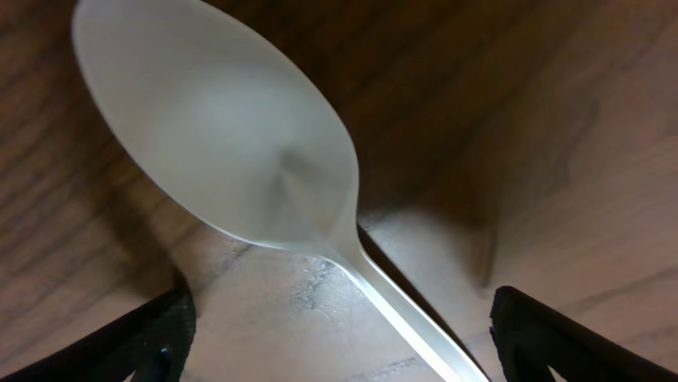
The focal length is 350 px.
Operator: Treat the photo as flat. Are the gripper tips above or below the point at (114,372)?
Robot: Above.
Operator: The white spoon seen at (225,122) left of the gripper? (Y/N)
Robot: Y.
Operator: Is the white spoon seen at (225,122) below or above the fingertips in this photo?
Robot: Above.
